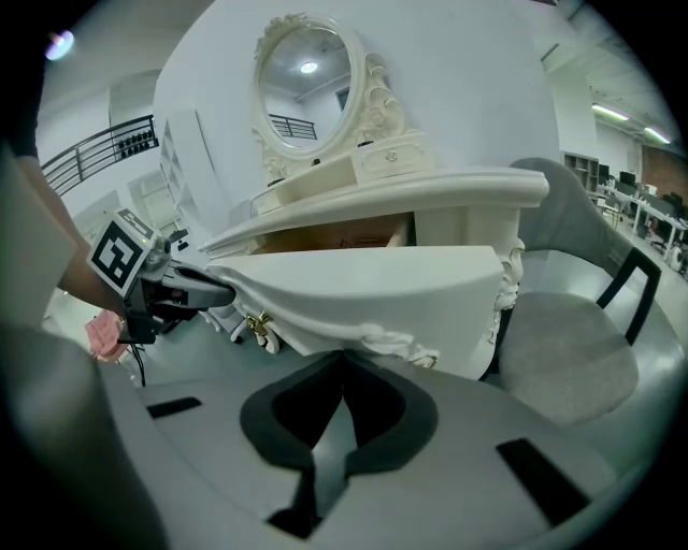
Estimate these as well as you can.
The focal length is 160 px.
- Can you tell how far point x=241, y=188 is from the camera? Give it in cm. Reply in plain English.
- Close to 89.9cm.
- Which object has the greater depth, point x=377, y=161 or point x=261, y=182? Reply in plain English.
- It's point x=261, y=182.
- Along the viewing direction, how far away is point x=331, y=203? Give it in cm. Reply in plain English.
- The camera is 17.4cm from point x=331, y=203.
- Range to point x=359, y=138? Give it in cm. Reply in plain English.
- Maybe 44.6cm.
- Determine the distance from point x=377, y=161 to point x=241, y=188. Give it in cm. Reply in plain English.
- The distance is about 101.8cm.
